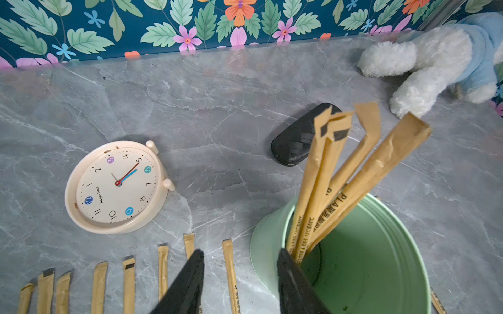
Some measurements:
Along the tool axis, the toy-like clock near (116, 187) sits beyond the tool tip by 5.6in.
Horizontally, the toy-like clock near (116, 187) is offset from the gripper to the left.
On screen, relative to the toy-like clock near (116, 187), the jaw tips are lower.
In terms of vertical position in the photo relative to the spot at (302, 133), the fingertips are further down.
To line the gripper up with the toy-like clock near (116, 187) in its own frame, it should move 7.0in to the left and 2.4in down.
